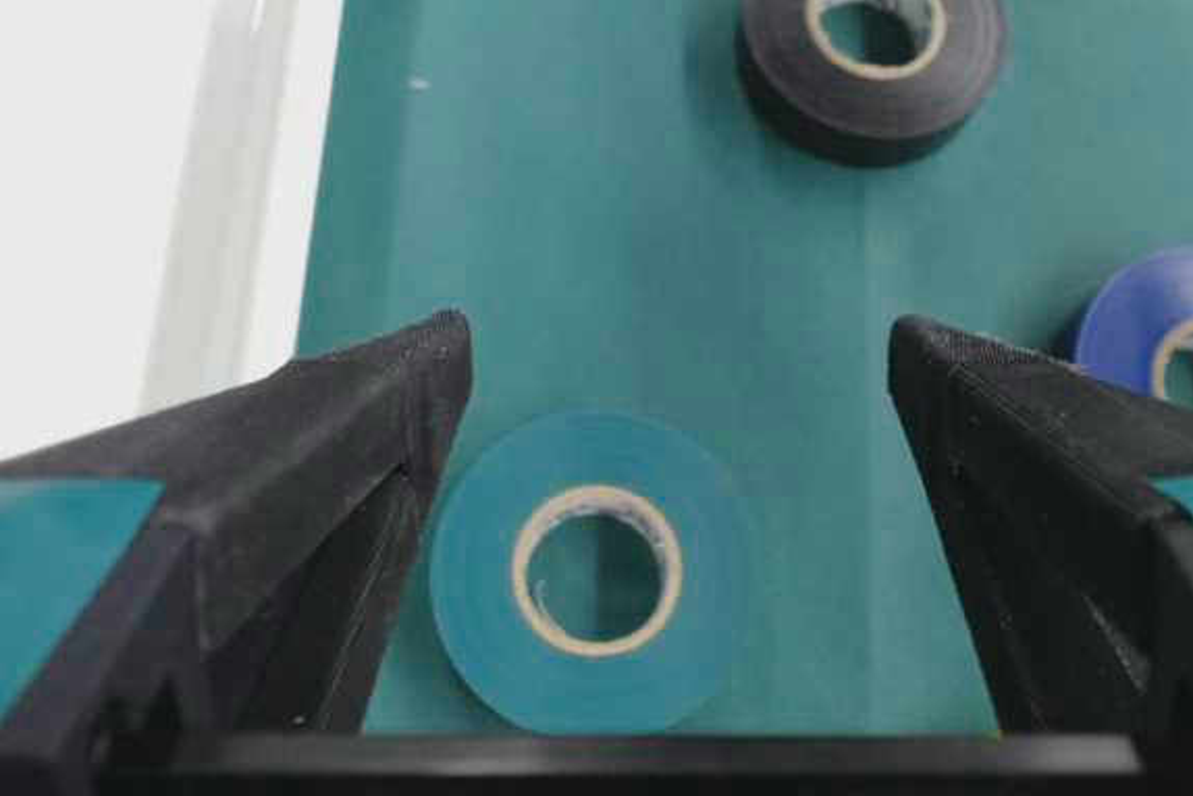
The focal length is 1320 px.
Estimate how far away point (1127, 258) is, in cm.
35.1
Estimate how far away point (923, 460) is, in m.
0.153
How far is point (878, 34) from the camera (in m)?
0.367
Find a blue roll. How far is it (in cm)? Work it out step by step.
Location: (566, 468)
Opposite edges: (431, 573), (749, 573)
Apparent size = 749 − 431 = 318 px
True size ≈ 7.0 cm
Depth = focal length × true size / apparent size = 1320 × 7.0 / 318 = 29.1 cm
